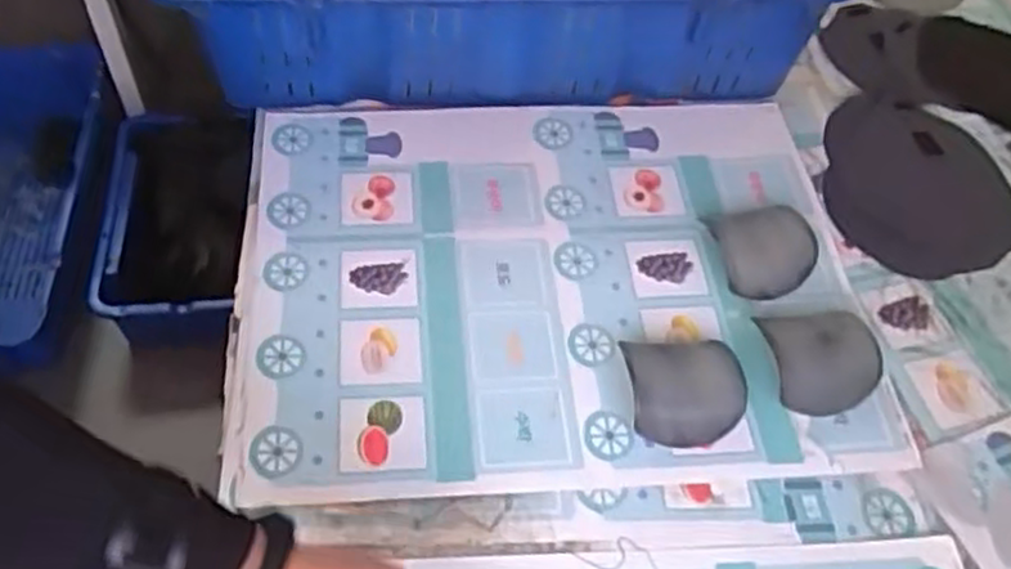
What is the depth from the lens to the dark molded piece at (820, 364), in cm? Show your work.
Edges: (757, 318), (880, 382)
Actual size across the line of sight: about 11.3 cm
Apparent size = sqrt((880 - 757)^2 + (382 - 318)^2) = 139 px
Focal length: about 880 px
Depth = focal length * actual size / apparent size = 880 * 11.3 / 139 = 71.5 cm
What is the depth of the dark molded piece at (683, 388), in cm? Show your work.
Edges: (632, 393), (747, 393)
Actual size across the line of sight: about 9.1 cm
Apparent size = 747 - 632 = 115 px
Depth = focal length * actual size / apparent size = 880 * 9.1 / 115 = 69.6 cm
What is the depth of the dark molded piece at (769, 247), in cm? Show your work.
Edges: (714, 240), (817, 241)
Actual size across the line of sight: about 9.1 cm
Apparent size = sqrt((817 - 714)^2 + (241 - 240)^2) = 103 px
Depth = focal length * actual size / apparent size = 880 * 9.1 / 103 = 77.7 cm
